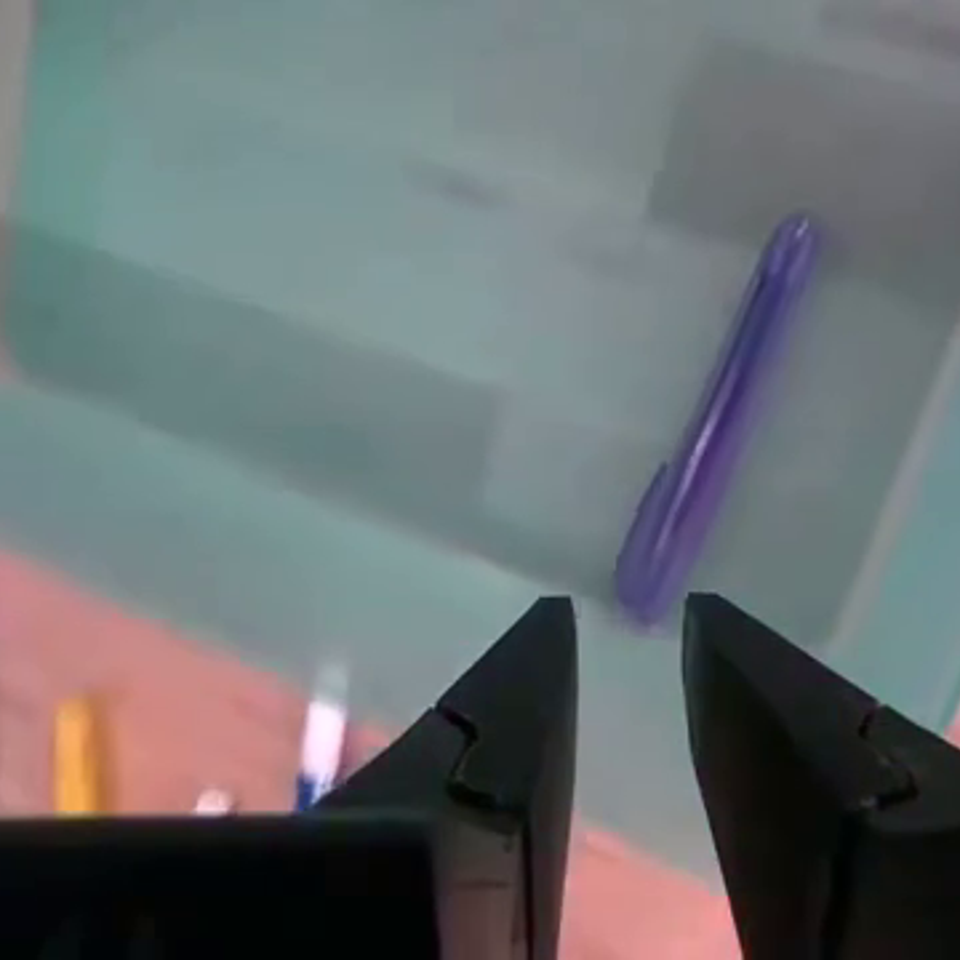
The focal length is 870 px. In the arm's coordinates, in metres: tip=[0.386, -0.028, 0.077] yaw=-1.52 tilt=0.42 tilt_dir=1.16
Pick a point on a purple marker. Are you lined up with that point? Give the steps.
Purple marker: at (694, 476)
Spot straight below the gripper: (746, 505)
Gap right in the picture ~ -0.011 m
Gap up in the picture ~ 0.007 m
Picture right, in the arm's axes = (cos(yaw), sin(yaw)) = (cos(-1.52), sin(-1.52)) = (0.051, -0.999)
Picture up, in the arm's axes = (-sin(yaw), cos(yaw)) = (0.999, 0.051)
Move = gap right * picture right + gap up * picture up = -0.011 * (0.051, -0.999) + 0.007 * (0.999, 0.051) = (0.006, 0.011) m
New position = tip + move = (0.386, -0.028) + (0.006, 0.011) = (0.392, -0.017) m
Length of the move = sqrt(0.006**2 + 0.011**2) = 0.013 m
Lined up (within 0.02 m)? 0.013 < 0.02, so yes
